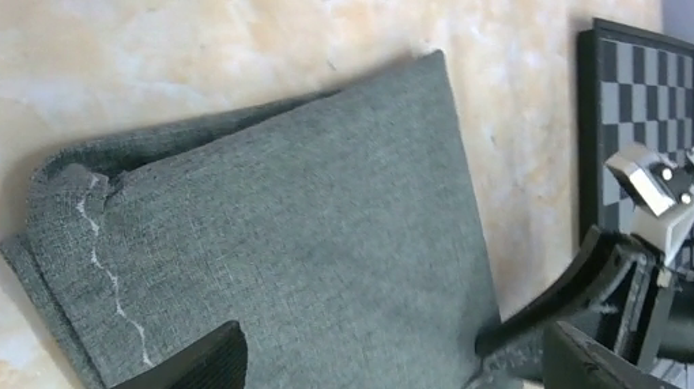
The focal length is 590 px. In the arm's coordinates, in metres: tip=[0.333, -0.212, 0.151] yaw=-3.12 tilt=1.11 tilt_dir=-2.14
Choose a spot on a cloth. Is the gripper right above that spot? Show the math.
Cloth: pixel (278, 216)
Where the gripper would land: (158, 303)
Offset right in the picture: about 0.057 m
Offset up in the picture: about 0.037 m
Picture right, in the arm's axes = (cos(yaw), sin(yaw)) = (cos(-3.12), sin(-3.12)) = (-1.000, -0.022)
Picture up, in the arm's axes = (-sin(yaw), cos(yaw)) = (0.022, -1.000)
Move = offset right * picture right + offset up * picture up = 0.057 * (-1.000, -0.022) + 0.037 * (0.022, -1.000) = (-0.056, -0.038) m
Goal = tip + move = (0.333, -0.212) + (-0.056, -0.038) = (0.277, -0.250) m
Distance to move = sqrt((-0.056)^2 + (-0.038)^2) = 0.068 m
Lined up (within 0.02 m)? 0.068 >= 0.02, so no
